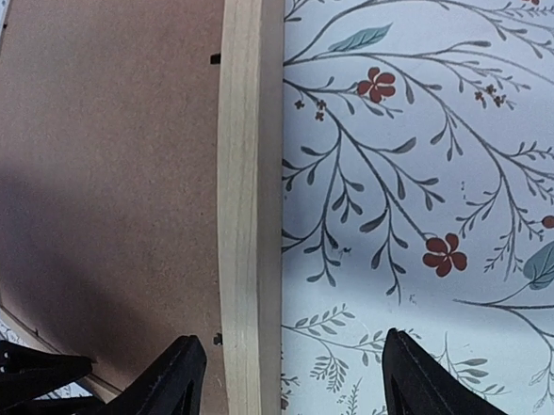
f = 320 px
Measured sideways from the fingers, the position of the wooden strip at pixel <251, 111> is 1.5 cm to the left.
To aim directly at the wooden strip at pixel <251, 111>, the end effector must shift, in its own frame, up.
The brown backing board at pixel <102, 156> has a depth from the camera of 16.5 cm.
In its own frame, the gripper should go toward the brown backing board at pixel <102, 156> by 10.8 cm to the left and 3.3 cm up.
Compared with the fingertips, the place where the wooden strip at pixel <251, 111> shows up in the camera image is higher.
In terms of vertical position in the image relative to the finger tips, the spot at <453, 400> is further down.
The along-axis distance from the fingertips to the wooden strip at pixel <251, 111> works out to 5.8 cm.
